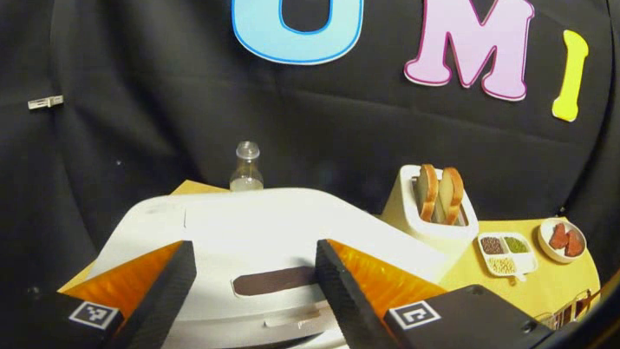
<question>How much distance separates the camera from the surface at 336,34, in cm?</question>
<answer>49.8 centimetres</answer>
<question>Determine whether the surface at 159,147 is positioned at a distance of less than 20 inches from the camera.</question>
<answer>no</answer>
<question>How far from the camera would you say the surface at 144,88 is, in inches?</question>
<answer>21.8 inches</answer>
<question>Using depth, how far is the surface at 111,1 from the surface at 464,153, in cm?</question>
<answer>98.6 centimetres</answer>
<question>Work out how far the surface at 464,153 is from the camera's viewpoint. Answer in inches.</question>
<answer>23.9 inches</answer>
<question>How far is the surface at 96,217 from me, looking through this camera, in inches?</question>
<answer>26.7 inches</answer>
